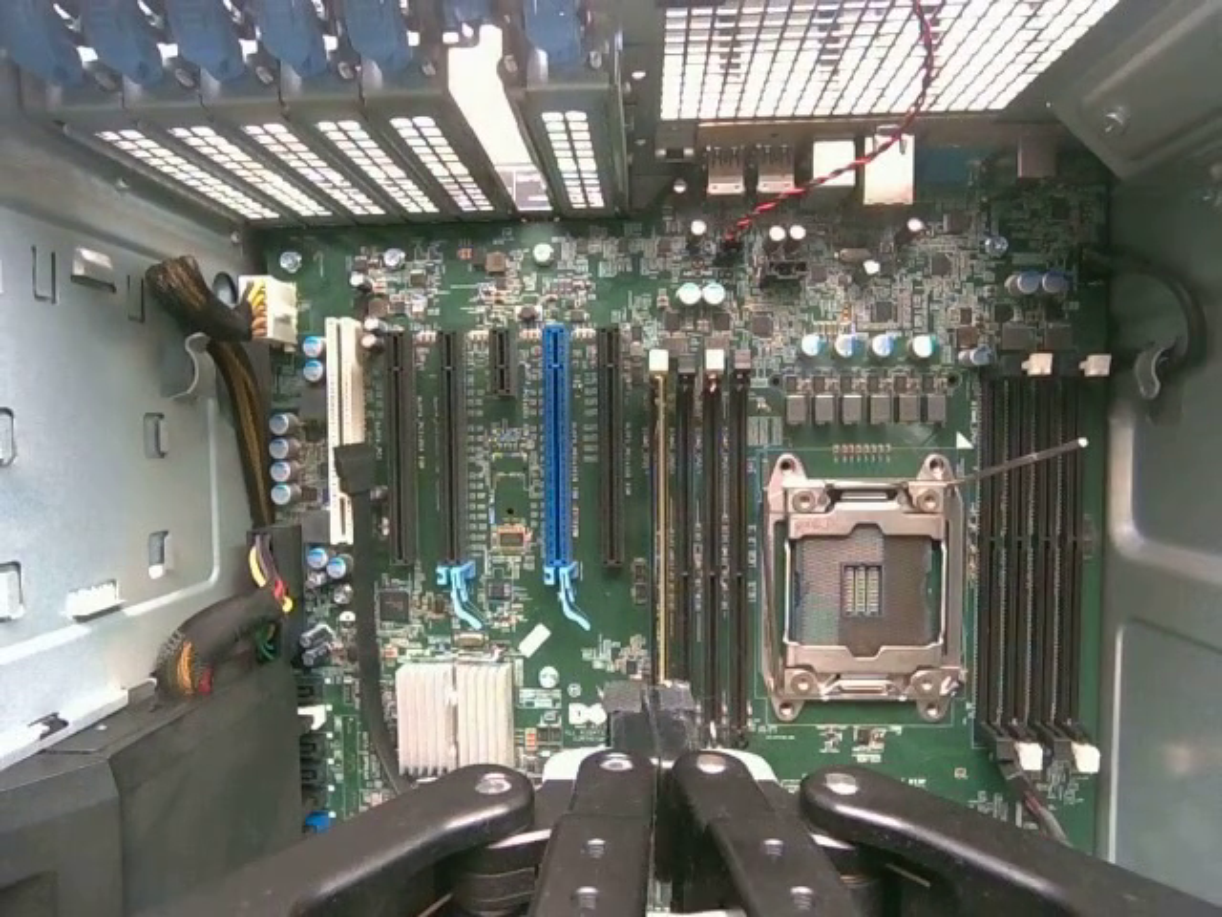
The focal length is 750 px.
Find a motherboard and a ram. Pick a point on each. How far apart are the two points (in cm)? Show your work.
Motherboard: at (573, 554), depth ≈ 29.6 cm
Ram: at (663, 535), depth ≈ 28.9 cm
Gap across the image ≈ 3.6 cm
Depth gap = 29.6 - 28.9 = 0.7 cm
Distance = sqrt(gap across the image^2 + depth gap^2) = sqrt(3.6^2 + 0.7^2) = 3.7 cm
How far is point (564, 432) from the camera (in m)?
0.287
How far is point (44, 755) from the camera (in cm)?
18.7
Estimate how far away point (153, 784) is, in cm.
20.0
